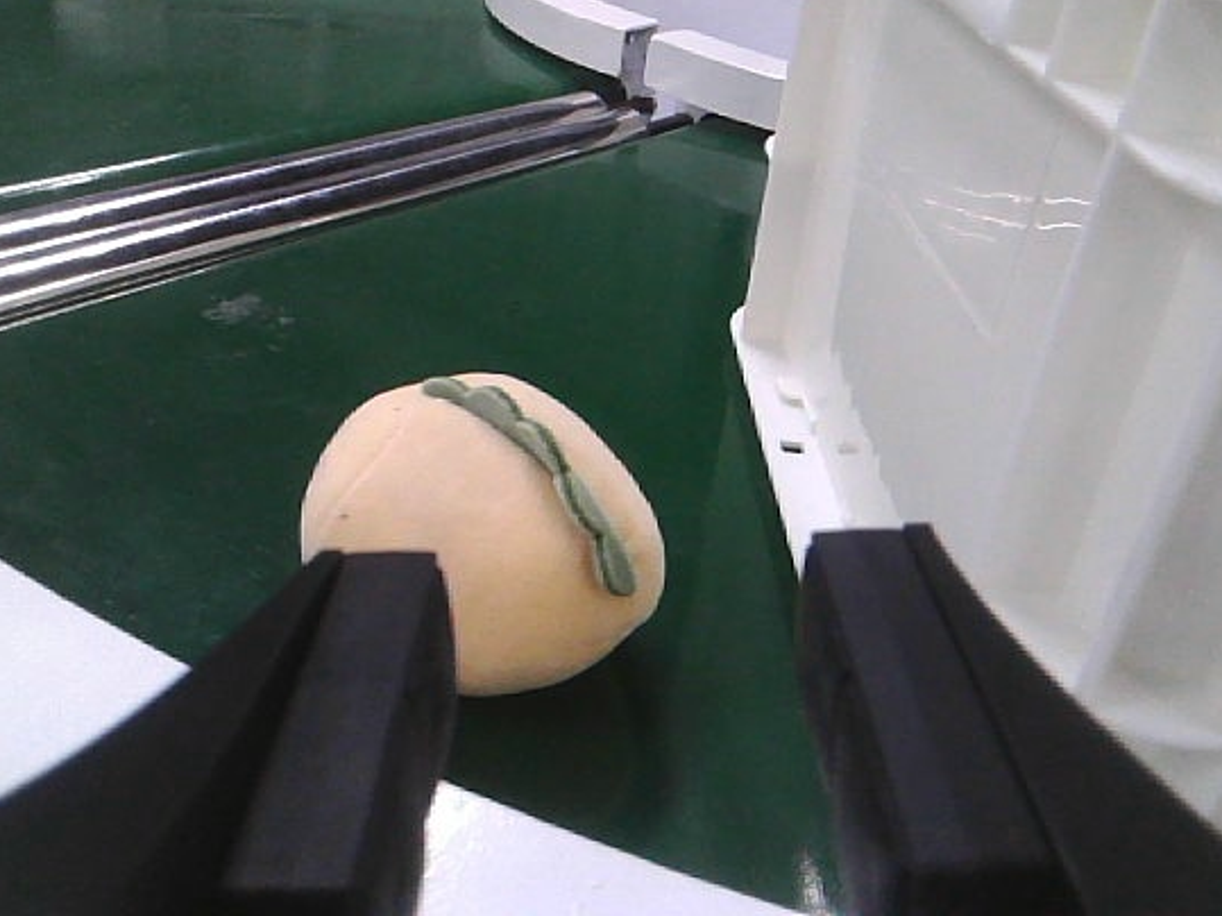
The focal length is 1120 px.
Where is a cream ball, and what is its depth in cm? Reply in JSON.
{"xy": [477, 533], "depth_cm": 28.1}
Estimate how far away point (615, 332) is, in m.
0.454
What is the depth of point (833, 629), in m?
0.095
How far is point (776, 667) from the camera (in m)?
0.305
